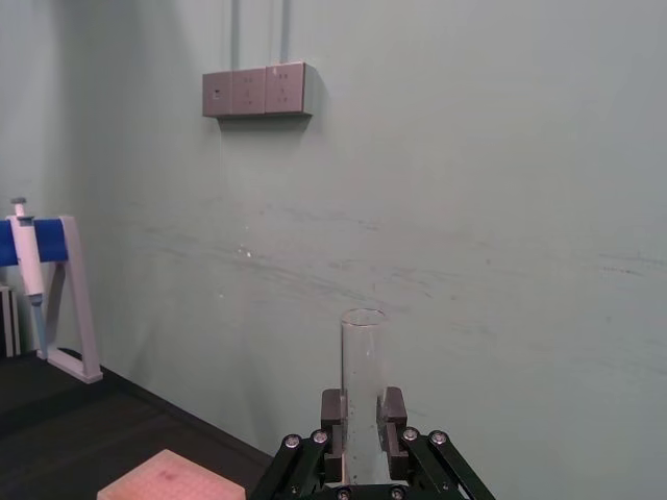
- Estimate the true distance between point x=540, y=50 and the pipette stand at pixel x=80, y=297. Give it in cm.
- 81.4 cm
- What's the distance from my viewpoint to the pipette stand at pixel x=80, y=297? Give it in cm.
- 68.6 cm
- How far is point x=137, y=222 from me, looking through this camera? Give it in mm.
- 1103 mm
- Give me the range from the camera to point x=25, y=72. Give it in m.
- 1.314 m
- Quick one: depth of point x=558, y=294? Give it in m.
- 0.601 m
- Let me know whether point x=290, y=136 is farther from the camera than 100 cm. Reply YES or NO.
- NO
